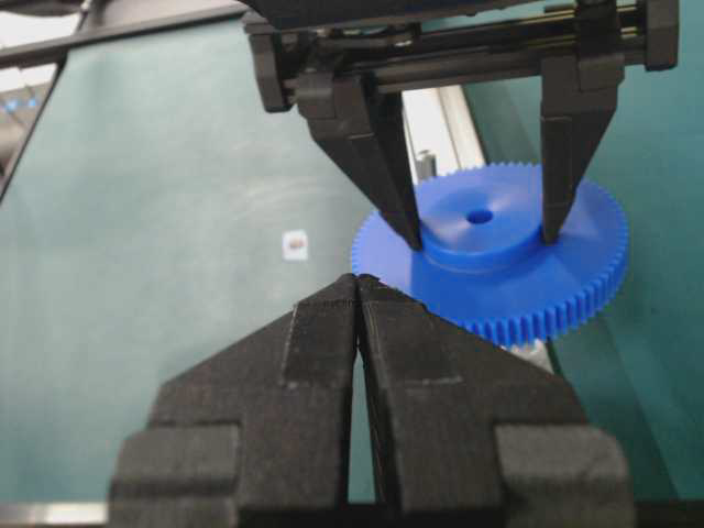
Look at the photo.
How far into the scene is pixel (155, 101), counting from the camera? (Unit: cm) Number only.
71.0
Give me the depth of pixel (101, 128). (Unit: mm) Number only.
695
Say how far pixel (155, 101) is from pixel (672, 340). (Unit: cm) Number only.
52.7
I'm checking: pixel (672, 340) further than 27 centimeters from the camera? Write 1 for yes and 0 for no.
1
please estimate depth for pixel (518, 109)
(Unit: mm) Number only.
590
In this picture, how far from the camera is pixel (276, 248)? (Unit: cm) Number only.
52.0
